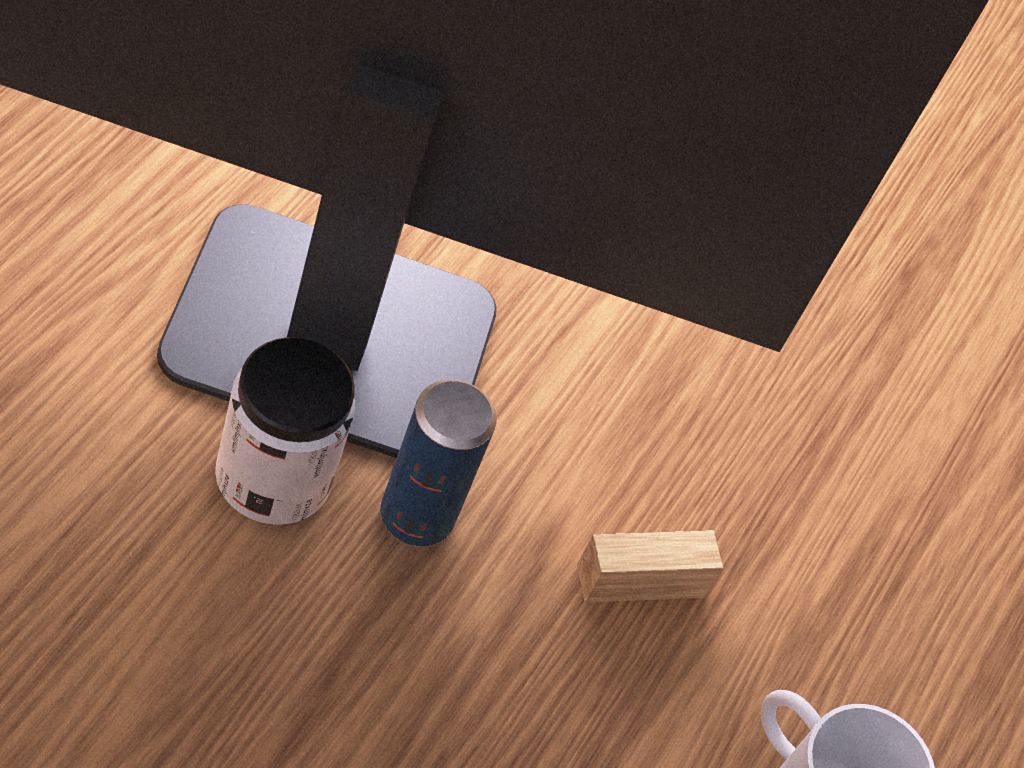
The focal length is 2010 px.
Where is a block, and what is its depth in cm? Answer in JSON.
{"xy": [649, 566], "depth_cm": 135.6}
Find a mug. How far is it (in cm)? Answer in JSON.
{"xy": [845, 736], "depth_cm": 132.1}
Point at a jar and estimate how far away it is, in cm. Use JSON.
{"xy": [285, 430], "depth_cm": 126.3}
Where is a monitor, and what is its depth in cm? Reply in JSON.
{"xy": [499, 156], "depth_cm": 126.5}
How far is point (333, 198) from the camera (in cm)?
129.2
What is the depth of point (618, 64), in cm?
118.1
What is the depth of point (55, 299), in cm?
141.7
